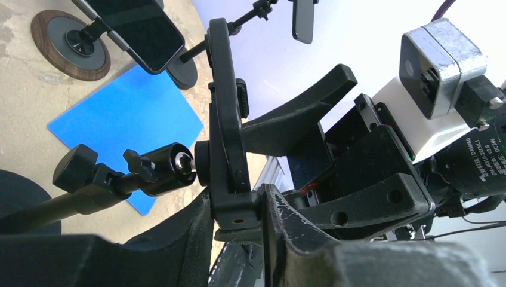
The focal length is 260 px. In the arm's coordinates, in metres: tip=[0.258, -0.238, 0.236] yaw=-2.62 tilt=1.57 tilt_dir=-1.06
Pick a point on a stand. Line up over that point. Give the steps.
Stand: at (73, 49)
Where the gripper would land: (36, 259)
Gap right in the image ≈ -0.090 m, after correcting for the viewing angle (in raw pixels, the point is right of the landing spot)
Gap up in the image ≈ 0.224 m
Image right, in the arm's axes = (cos(yaw), sin(yaw)) = (cos(-2.62), sin(-2.62)) = (-0.867, -0.498)
Image up, in the arm's axes = (-sin(yaw), cos(yaw)) = (0.498, -0.867)
Move = gap right × image right + gap up × image up = -0.090 × (-0.867, -0.498) + 0.224 × (0.498, -0.867) = (0.190, -0.149) m
Target = tip + move = (0.258, -0.238) + (0.190, -0.149) = (0.448, -0.387) m
Distance to move = √(0.190² + (-0.149)²) = 0.241 m
Lined up before moving (within 0.02 m)? 0.241 ≥ 0.02, so no
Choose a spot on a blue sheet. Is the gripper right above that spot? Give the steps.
Blue sheet: at (138, 116)
Where the gripper would land: (36, 259)
Gap right in the image ≈ 0.023 m
Gap up in the image ≈ 0.211 m
Image right, in the arm's axes = (cos(yaw), sin(yaw)) = (cos(-2.62), sin(-2.62)) = (-0.867, -0.498)
Image up, in the arm's axes = (-sin(yaw), cos(yaw)) = (0.498, -0.867)
Move = gap right × image right + gap up × image up = 0.023 × (-0.867, -0.498) + 0.211 × (0.498, -0.867) = (0.085, -0.194) m
Target = tip + move = (0.258, -0.238) + (0.085, -0.194) = (0.343, -0.432) m
Distance to move = √(0.085² + (-0.194)²) = 0.212 m
Lined up (within 0.02 m)? 0.212 ≥ 0.02, so no
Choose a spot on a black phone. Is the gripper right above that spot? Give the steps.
Black phone: at (136, 18)
Where the gripper would land: (36, 259)
Gap right in the image ≈ -0.072 m, after correcting for the viewing angle (in raw pixels, the point is right of the landing spot)
Gap up in the image ≈ 0.244 m
Image right, in the arm's axes = (cos(yaw), sin(yaw)) = (cos(-2.62), sin(-2.62)) = (-0.867, -0.498)
Image up, in the arm's axes = (-sin(yaw), cos(yaw)) = (0.498, -0.867)
Move = gap right × image right + gap up × image up = -0.072 × (-0.867, -0.498) + 0.244 × (0.498, -0.867) = (0.184, -0.176) m
Target = tip + move = (0.258, -0.238) + (0.184, -0.176) = (0.442, -0.414) m
Distance to move = √(0.184² + (-0.176)²) = 0.255 m
Lined up (within 0.02 m)? 0.255 ≥ 0.02, so no
